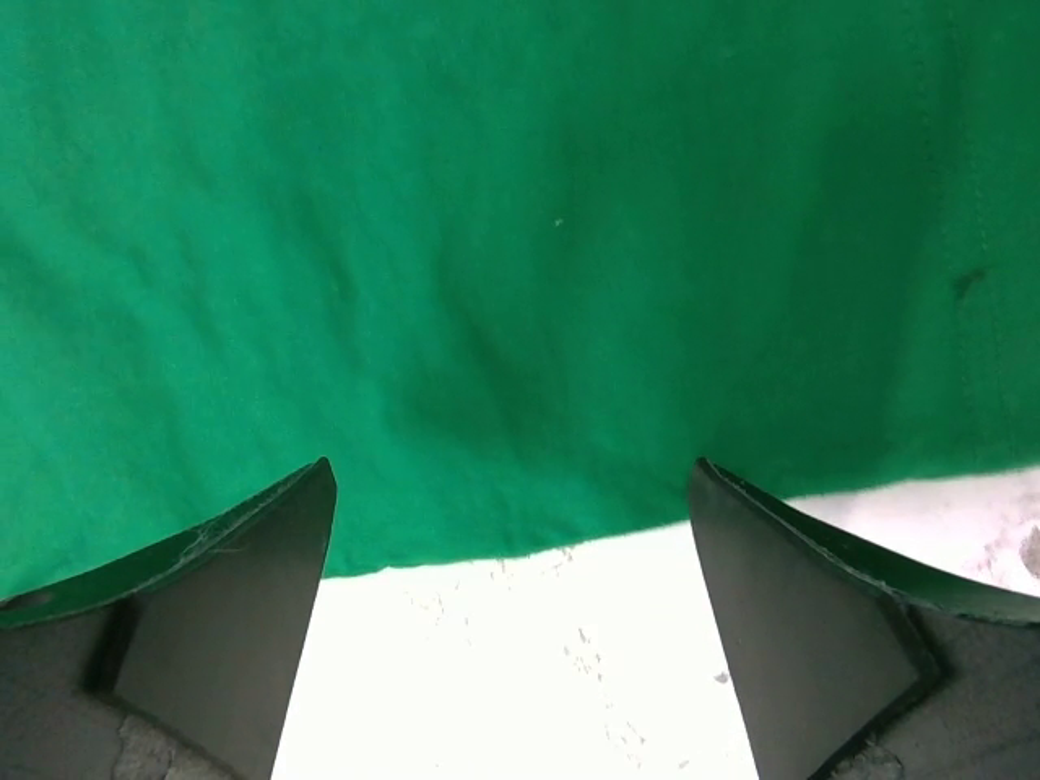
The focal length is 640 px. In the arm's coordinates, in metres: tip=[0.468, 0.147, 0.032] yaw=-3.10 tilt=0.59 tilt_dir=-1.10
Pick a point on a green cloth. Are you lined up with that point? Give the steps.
Green cloth: at (511, 259)
Spot straight below the gripper: (523, 455)
Error right in the picture ~ -0.003 m
Error up in the picture ~ 0.049 m
Picture right, in the arm's axes = (cos(yaw), sin(yaw)) = (cos(-3.10), sin(-3.10)) = (-0.999, -0.042)
Picture up, in the arm's axes = (-sin(yaw), cos(yaw)) = (0.042, -0.999)
Move = error right * picture right + error up * picture up = -0.003 * (-0.999, -0.042) + 0.049 * (0.042, -0.999) = (0.005, -0.049) m
New position = tip + move = (0.468, 0.147) + (0.005, -0.049) = (0.473, 0.098) m
Length of the move = sqrt(0.005**2 + (-0.049)**2) = 0.049 m
Lined up (within 0.02 m)? 0.049 >= 0.02, so no
